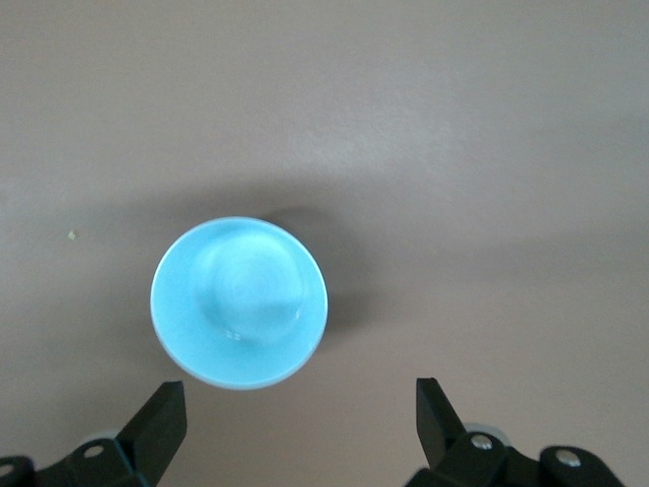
Input: Guess how far the surface at (x=40, y=343) is from the lens.
Output: approximately 31.0 centimetres
Input: quick q: the surface at (x=289, y=55) under 50 centimetres from the cam?
Output: yes
Input: The surface at (x=302, y=446) — depth?
Output: approximately 32.8 centimetres
Input: Range to the surface at (x=285, y=181)?
Output: approximately 29.4 centimetres
Input: Estimate the camera's range to the surface at (x=464, y=408).
Output: approximately 32.5 centimetres
